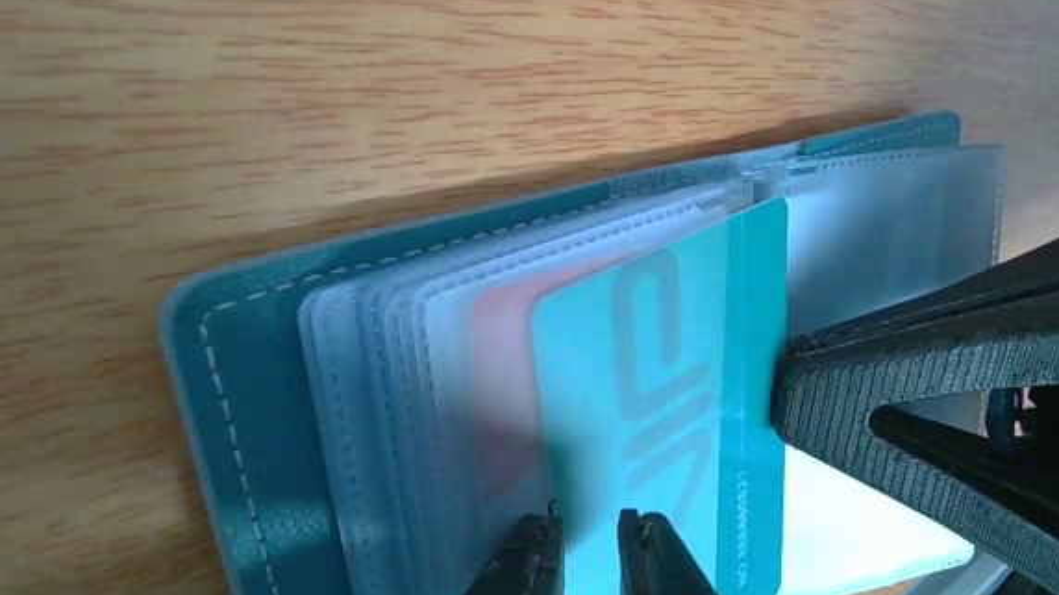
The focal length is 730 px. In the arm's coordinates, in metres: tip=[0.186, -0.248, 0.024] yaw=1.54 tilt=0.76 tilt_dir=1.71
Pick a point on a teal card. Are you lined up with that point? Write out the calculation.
Teal card: pixel (656, 349)
Where the gripper would land if it went straight down: (564, 534)
Offset right in the image ≈ 0.018 m
Offset up in the image ≈ 0.023 m
Image right, in the arm's axes = (cos(yaw), sin(yaw)) = (cos(1.54), sin(1.54)) = (0.031, 1.000)
Image up, in the arm's axes = (-sin(yaw), cos(yaw)) = (-1.000, 0.031)
Move = offset right * image right + offset up * image up = 0.018 * (0.031, 1.000) + 0.023 * (-1.000, 0.031) = (-0.022, 0.019) m
Goal = tip + move = (0.186, -0.248) + (-0.022, 0.019) = (0.164, -0.229) m
Length of the move = sqrt((-0.022)^2 + 0.019^2) = 0.029 m
Lined up (within 0.02 m)? 0.029 >= 0.02, so no
